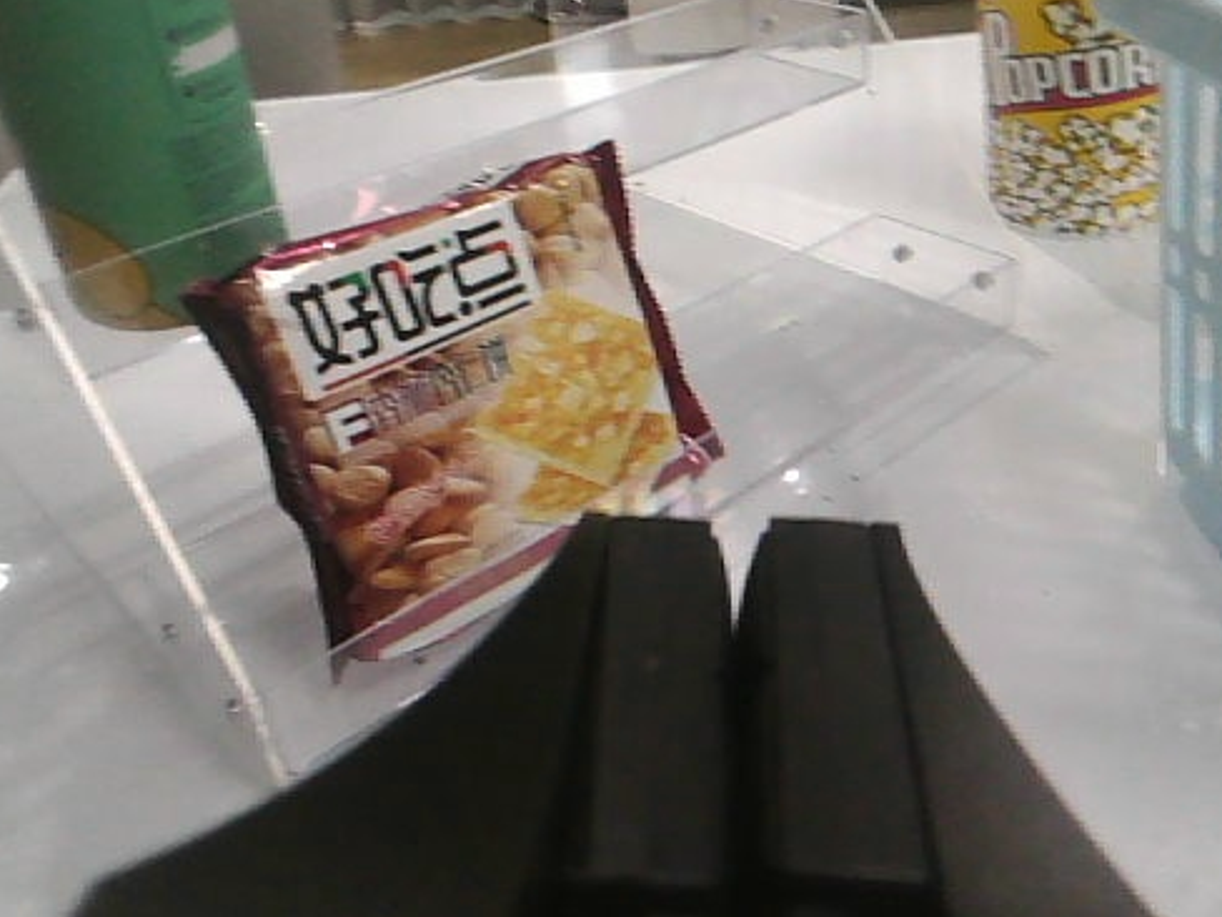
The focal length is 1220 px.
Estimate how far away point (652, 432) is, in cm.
41.4
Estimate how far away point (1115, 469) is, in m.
0.443
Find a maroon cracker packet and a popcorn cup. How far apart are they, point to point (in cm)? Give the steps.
Maroon cracker packet: at (456, 372), depth ≈ 36.4 cm
Popcorn cup: at (1070, 83), depth ≈ 57.1 cm
Gap in the image plane ≈ 26.9 cm
Depth gap = 57.1 - 36.4 = 20.7 cm
Straight-line distance = sqrt(gap in the image plane^2 + depth gap^2) = sqrt(26.9^2 + 20.7^2) = 33.9 cm
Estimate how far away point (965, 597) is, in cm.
38.9
